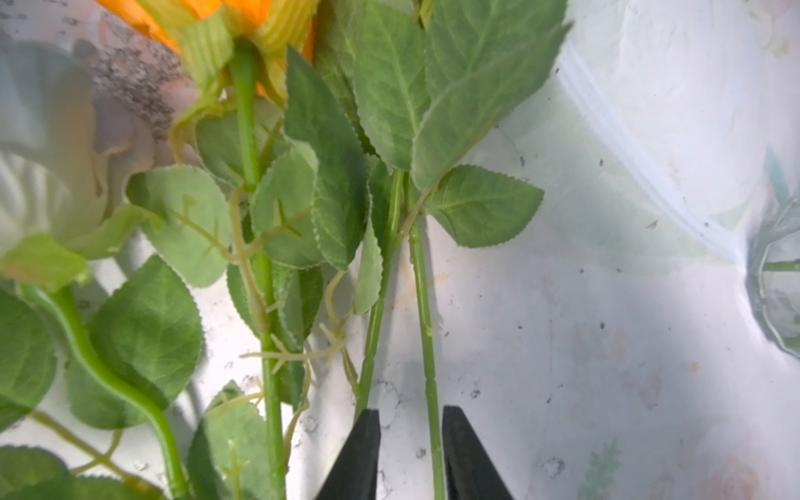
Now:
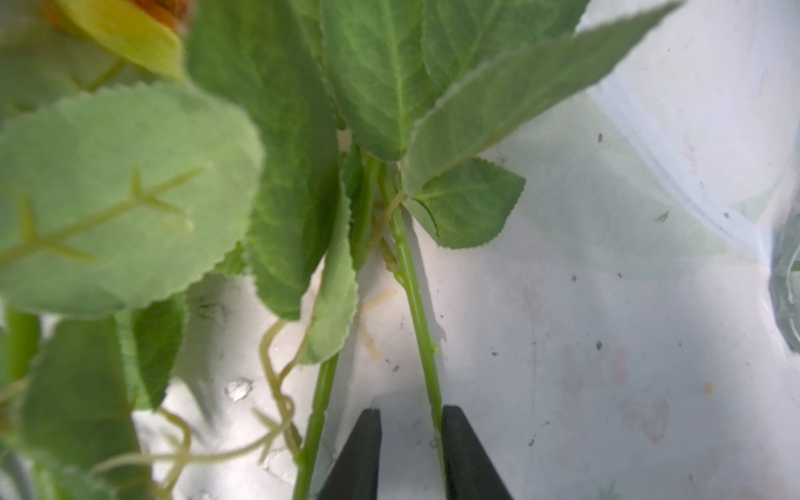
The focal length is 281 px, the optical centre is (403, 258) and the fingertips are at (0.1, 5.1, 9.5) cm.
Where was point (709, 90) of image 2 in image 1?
[689, 125]
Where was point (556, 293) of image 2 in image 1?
[567, 282]
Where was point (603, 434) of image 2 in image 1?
[606, 398]
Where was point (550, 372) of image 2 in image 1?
[563, 345]
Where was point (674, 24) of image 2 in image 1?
[658, 75]
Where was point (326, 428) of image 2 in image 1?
[375, 372]
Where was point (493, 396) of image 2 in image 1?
[519, 361]
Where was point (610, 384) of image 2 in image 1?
[612, 358]
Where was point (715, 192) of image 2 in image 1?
[696, 206]
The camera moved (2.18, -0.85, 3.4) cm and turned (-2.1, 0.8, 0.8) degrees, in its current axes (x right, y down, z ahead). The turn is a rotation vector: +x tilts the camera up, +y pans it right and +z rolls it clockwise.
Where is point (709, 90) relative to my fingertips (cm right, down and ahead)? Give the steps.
In image 1: (689, 125)
Lens distortion: small
Corrected for the turn = (689, 125) rotated by (2.1, -0.8, -0.8) degrees = (684, 110)
Shift in x = 684 - 709 = -25 px
Pixels from centre = 684 - 403 = 281 px
Depth = (focal length × move right - pixels from centre × move ahead) / shift = (281 × 2.18 - 281 × 3.4) / (-25) = (612.58 - 955.4) / (-25) = -342.82 / (-25) = 13.7 cm
Right of the camera ≈ 14.9 cm
Down from the camera ≈ -7.7 cm
From the fingertips = (right, down, depth) - fingertips = (14.9, -7.7, 13.7) - (0.1, 5.1, 9.5) = (14.8, -12.8, 4.2) cm
Would the fingertips close on that exact spot? no
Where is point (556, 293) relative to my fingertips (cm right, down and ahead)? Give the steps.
In image 1: (567, 282)
Lens distortion: small
Corrected for the turn = (567, 282) rotated by (2.1, -0.8, -0.8) degrees = (562, 269)
Shift in y = 269 - 293 = -24 px
Pixels from centre = 269 - 258 = 11 px
Depth = (focal length × move down - pixels from centre × move ahead) / shift = (281 × (-0.85) - 11 × 3.4) / (-24) = (-238.85 - 37.4) / (-24) = -276.25 / (-24) = 11.5 cm
Right of the camera = (x - centre x) × depth / focal length = (556 - 403) × 11.5 / 281 = 6.3 cm
Down from the camera = (y - centre y) × depth / focal length = (293 - 258) × 11.5 / 281 = 1.4 cm
From the fingertips = (right, down, depth) - fingertips = (6.3, 1.4, 11.5) - (0.1, 5.1, 9.5) = (6.2, -3.7, 2.0) cm
Would the fingertips close on that exact spot? no
